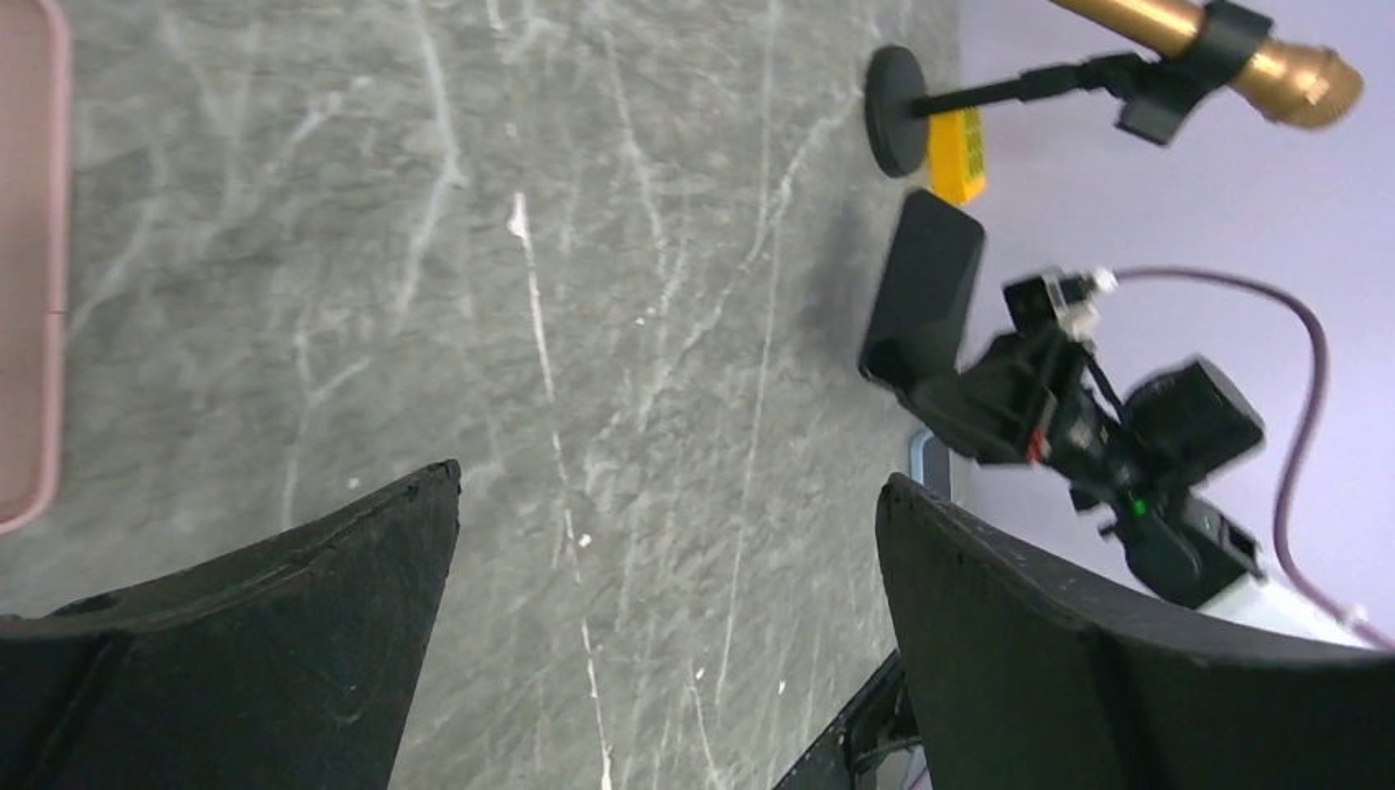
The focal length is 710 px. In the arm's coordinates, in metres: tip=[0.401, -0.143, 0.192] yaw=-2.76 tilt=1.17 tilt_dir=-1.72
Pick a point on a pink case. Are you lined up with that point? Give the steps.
Pink case: at (37, 48)
Where the gripper would land if it went straight down: (312, 451)
Offset right in the image ≈ -0.080 m
Offset up in the image ≈ 0.116 m
Image right, in the arm's axes = (cos(yaw), sin(yaw)) = (cos(-2.76), sin(-2.76)) = (-0.928, -0.372)
Image up, in the arm's axes = (-sin(yaw), cos(yaw)) = (0.372, -0.928)
Move = offset right · image right + offset up · image up = -0.080 · (-0.928, -0.372) + 0.116 · (0.372, -0.928) = (0.117, -0.078) m
Target = tip + move = (0.401, -0.143) + (0.117, -0.078) = (0.518, -0.221) m
Distance to move = √(0.117² + (-0.078)²) = 0.141 m
Lined up (within 0.02 m)? 0.141 ≥ 0.02, so no
